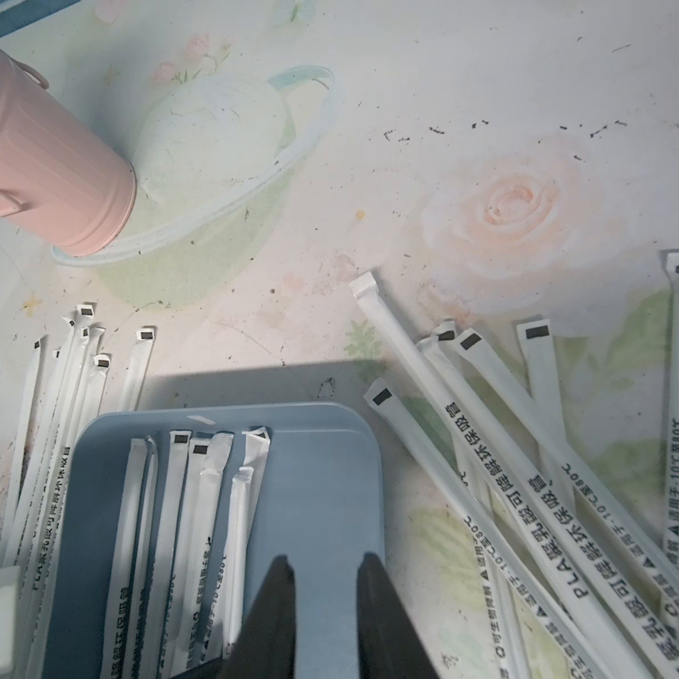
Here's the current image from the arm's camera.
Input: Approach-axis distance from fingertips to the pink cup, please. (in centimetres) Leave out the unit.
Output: 20.9
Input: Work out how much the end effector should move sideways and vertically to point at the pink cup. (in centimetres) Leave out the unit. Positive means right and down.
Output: -19.7, -8.3
